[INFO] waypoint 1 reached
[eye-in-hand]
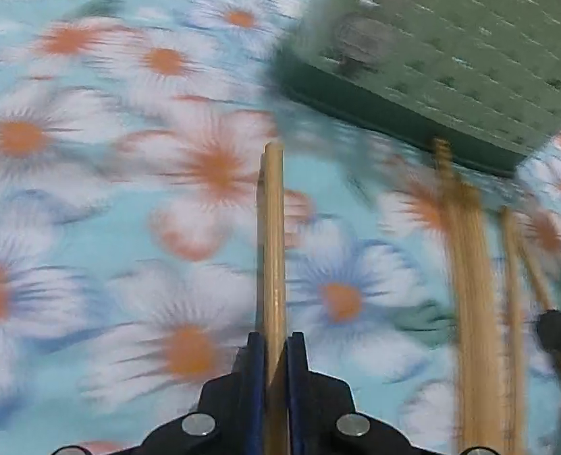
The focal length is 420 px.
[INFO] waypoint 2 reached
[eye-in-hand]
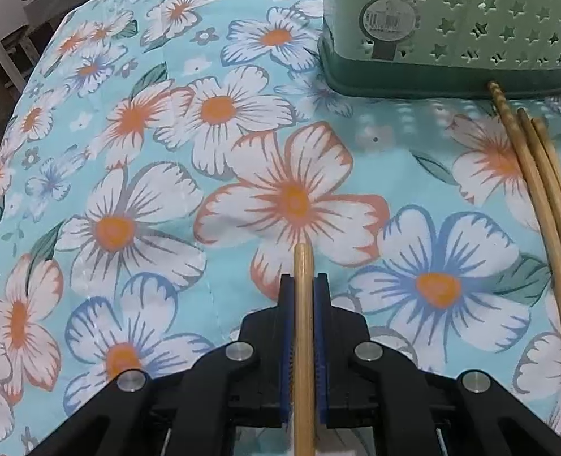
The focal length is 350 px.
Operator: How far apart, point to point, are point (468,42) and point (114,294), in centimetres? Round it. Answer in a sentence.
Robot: A string stretched from point (468,42) to point (114,294) would measure 20 centimeters.
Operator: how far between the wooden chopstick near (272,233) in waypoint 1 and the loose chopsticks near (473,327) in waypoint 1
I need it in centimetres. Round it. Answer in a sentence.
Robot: The 3D distance between the wooden chopstick near (272,233) in waypoint 1 and the loose chopsticks near (473,327) in waypoint 1 comes to 9 centimeters.
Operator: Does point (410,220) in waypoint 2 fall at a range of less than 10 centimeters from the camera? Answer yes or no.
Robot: no
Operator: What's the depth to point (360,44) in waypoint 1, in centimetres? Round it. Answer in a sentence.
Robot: The depth at point (360,44) in waypoint 1 is 18 centimeters.
